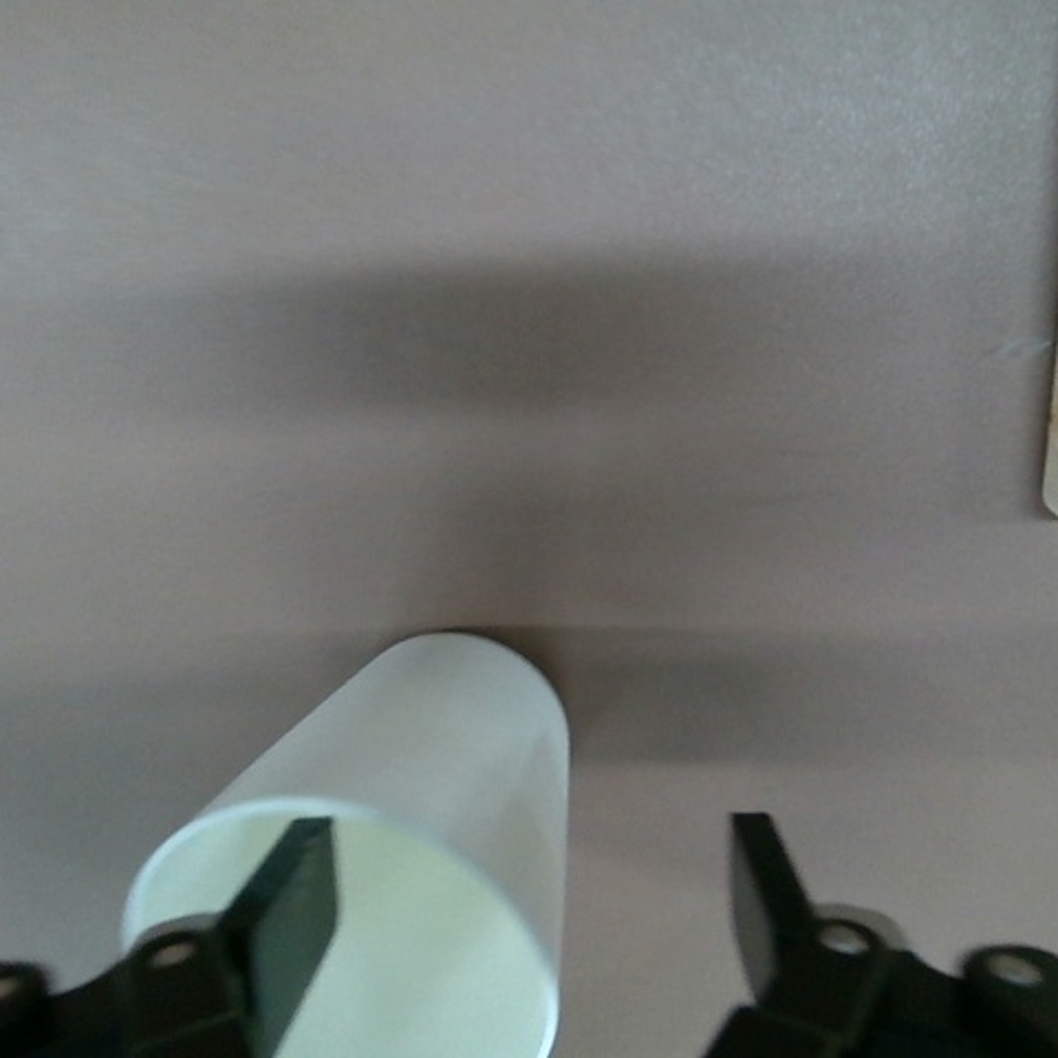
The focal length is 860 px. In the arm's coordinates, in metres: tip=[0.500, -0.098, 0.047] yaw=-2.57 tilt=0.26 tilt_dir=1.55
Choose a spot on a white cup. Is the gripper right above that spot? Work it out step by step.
White cup: at (435, 759)
Going straight down, the gripper lands at: (539, 823)
Error right in the image ≈ -0.016 m
Error up in the image ≈ 0.021 m
Image right, in the arm's axes = (cos(yaw), sin(yaw)) = (cos(-2.57), sin(-2.57)) = (-0.841, -0.541)
Image up, in the arm's axes = (-sin(yaw), cos(yaw)) = (0.541, -0.841)
Move = error right × image right + error up × image up = -0.016 × (-0.841, -0.541) + 0.021 × (0.541, -0.841) = (0.025, -0.009) m
New position = tip + move = (0.500, -0.098) + (0.025, -0.009) = (0.525, -0.107) m
Length of the move = √(0.025² + (-0.009)²) = 0.027 m
Lined up (within 0.02 m)? 0.027 ≥ 0.02, so no
